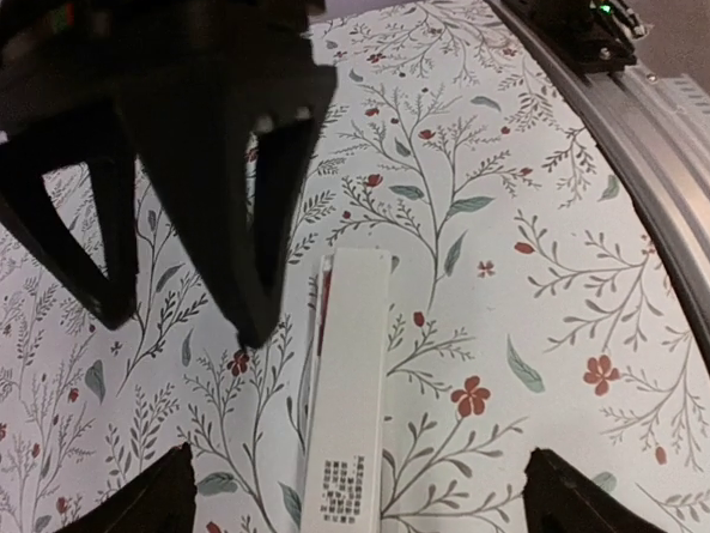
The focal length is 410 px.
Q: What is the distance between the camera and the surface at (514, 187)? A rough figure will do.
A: 234 mm.
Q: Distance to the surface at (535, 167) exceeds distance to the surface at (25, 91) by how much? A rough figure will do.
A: 176 mm.
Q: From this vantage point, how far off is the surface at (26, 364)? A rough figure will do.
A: 257 mm.
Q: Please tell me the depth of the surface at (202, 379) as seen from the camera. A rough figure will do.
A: 212 mm.
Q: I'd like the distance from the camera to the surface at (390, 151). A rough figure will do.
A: 278 mm.
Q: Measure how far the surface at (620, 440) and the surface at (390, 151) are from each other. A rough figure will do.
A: 227 mm.
